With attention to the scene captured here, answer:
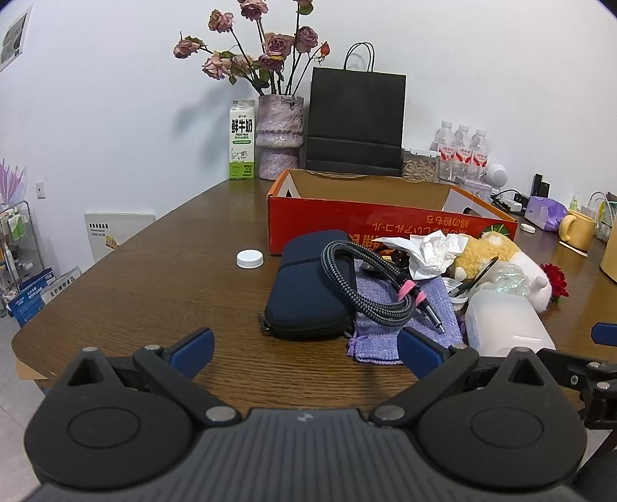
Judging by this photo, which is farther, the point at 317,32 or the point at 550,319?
the point at 317,32

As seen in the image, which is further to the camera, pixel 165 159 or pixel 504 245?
pixel 165 159

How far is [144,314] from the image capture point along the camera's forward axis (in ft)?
0.75

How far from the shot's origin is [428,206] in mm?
531

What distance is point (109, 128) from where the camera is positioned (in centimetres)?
85.7

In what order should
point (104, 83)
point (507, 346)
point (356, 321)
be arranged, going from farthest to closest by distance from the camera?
point (104, 83), point (356, 321), point (507, 346)

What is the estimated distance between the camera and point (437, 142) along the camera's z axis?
2.521 feet

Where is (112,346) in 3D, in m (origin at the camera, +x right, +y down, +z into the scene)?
(-0.157, 0.072, 0.186)

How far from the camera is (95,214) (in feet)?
3.33

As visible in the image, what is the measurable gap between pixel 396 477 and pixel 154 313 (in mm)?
248

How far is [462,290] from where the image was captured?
25.3 centimetres

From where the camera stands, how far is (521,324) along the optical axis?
0.16 metres

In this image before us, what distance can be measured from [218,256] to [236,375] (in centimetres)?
19.1

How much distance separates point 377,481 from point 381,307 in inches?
6.46

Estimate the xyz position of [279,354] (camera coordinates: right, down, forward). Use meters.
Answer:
(-0.020, 0.070, 0.201)

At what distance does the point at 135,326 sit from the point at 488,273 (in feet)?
1.03

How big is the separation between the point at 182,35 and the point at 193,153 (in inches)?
17.72

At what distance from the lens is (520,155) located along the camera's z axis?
74.5 cm

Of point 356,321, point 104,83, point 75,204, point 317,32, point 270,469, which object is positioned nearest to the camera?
point 270,469

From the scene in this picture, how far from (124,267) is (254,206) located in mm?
297

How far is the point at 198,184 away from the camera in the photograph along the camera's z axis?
0.93m

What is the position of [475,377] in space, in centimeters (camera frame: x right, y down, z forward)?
(5.9, 4.2, 8.2)

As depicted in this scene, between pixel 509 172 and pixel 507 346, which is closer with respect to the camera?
pixel 507 346
